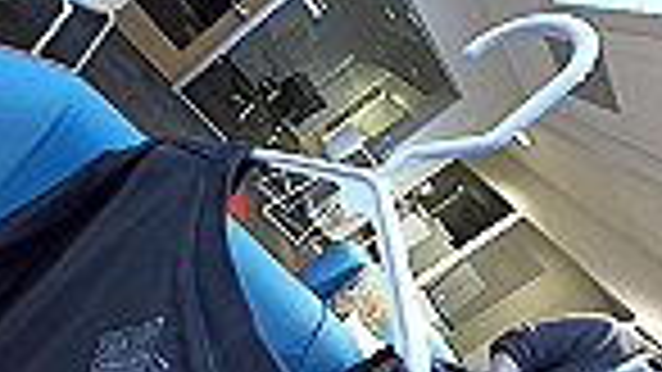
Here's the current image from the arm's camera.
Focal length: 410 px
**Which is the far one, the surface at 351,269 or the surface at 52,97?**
the surface at 351,269

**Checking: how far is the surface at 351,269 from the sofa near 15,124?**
130.0 cm

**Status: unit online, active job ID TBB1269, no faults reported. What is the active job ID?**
TBB1269

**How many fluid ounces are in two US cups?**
16 fluid ounces

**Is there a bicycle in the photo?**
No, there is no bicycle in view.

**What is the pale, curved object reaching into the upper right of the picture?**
It is the hook of a clothes hanger.

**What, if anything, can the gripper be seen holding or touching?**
No gripper fingers are clearly visible, so it can't be seen holding or touching anything.

